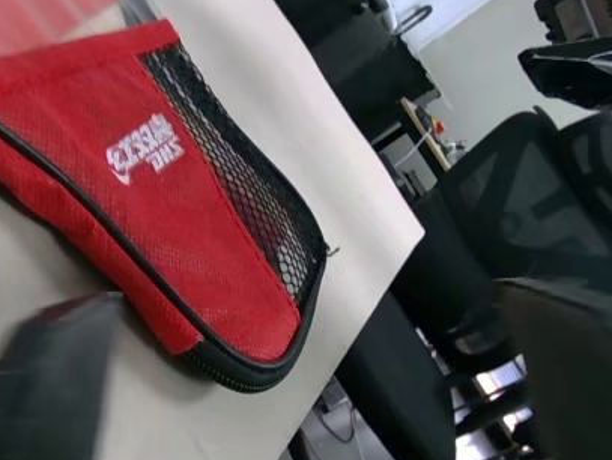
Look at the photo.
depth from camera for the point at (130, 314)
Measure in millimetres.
Around 165 mm.

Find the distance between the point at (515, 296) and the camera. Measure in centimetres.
10.8 cm from the camera.

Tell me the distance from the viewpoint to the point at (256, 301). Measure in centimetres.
Roughly 19.5 cm.

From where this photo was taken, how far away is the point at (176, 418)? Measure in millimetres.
159 mm.

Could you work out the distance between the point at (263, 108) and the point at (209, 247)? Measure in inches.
~8.6 in

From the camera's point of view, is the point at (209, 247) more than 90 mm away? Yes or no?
Yes

